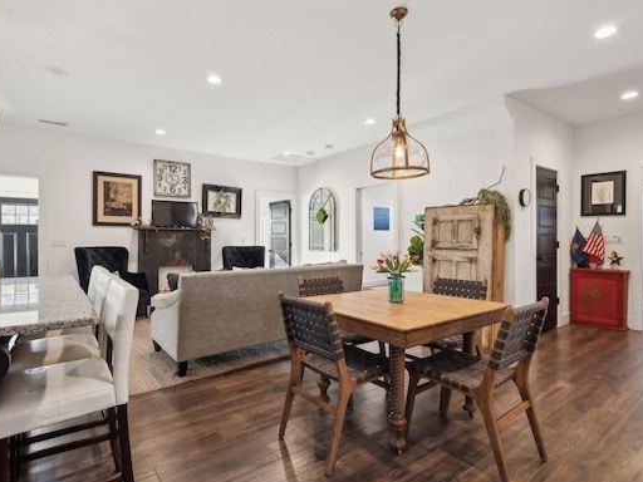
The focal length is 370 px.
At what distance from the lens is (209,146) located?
19.8 feet

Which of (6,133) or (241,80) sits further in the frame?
(6,133)

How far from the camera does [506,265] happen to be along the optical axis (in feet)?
13.9

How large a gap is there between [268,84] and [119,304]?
2860mm

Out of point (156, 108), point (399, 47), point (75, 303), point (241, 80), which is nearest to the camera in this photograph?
point (75, 303)

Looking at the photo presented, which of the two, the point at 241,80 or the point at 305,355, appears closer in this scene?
the point at 305,355

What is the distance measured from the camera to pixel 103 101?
13.1ft

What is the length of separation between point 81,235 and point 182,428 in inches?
169

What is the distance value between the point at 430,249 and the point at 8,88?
494 cm

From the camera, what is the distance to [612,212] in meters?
4.92

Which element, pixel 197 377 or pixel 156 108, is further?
pixel 156 108

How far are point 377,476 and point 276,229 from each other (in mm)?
6387

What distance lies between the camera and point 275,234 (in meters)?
7.94

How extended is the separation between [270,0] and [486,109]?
9.48 feet

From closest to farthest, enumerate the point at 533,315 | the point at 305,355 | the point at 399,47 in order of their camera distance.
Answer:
the point at 533,315 → the point at 305,355 → the point at 399,47

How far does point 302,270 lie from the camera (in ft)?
12.1

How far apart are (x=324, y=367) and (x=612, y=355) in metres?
3.32

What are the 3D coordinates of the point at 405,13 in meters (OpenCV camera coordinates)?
(0.56, -1.53, 2.51)

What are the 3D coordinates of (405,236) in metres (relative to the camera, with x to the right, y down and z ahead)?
(1.18, -0.06, 5.27)

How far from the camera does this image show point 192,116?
4554 mm

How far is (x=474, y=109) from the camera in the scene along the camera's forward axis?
4.37 metres

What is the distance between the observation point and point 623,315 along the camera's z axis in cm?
472

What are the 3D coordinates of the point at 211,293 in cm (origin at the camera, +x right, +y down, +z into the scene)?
(-95, 45, 312)
